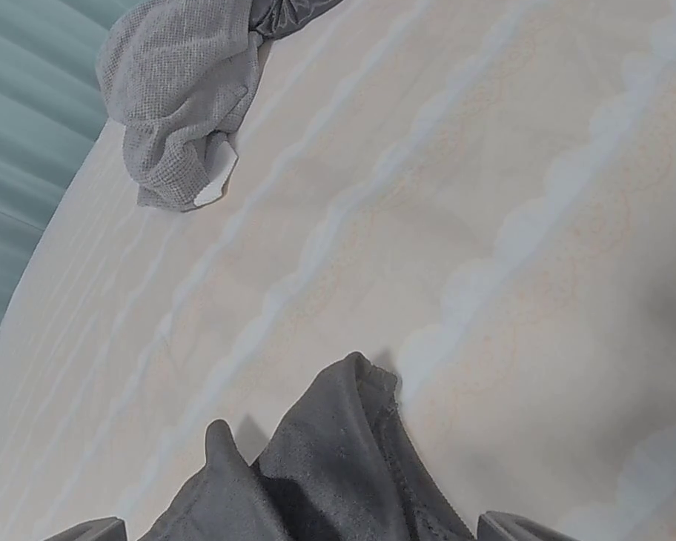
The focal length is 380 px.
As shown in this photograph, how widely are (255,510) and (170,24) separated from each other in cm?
36.1

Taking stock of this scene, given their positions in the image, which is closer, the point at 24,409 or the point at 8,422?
the point at 24,409

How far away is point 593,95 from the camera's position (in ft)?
0.42

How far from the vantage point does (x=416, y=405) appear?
0.12 m

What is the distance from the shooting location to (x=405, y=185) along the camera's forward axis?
165 millimetres

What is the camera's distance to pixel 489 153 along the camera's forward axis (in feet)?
0.48

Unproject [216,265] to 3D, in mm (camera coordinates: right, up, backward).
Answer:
(-75, 4, -231)

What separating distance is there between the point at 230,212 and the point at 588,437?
22.6 centimetres

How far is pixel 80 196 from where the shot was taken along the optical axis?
741mm

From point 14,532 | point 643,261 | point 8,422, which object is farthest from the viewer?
point 8,422

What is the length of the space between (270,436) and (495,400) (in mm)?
93

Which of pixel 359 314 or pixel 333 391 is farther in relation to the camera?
pixel 359 314

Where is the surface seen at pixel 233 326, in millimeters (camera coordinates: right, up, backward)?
(-55, -29, -196)

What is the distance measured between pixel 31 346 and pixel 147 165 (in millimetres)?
530

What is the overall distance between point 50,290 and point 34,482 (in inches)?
14.63

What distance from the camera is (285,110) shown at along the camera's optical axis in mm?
264

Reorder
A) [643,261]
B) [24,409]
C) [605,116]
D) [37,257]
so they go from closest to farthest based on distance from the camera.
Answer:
[643,261] < [605,116] < [24,409] < [37,257]

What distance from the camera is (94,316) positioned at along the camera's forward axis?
0.35 meters

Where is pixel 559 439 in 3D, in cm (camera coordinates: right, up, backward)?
(6.2, -4.4, -9.2)

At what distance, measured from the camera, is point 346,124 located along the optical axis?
211 mm

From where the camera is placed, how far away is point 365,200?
0.18 m

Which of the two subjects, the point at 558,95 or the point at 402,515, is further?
the point at 558,95

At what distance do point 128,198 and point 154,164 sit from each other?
219 mm
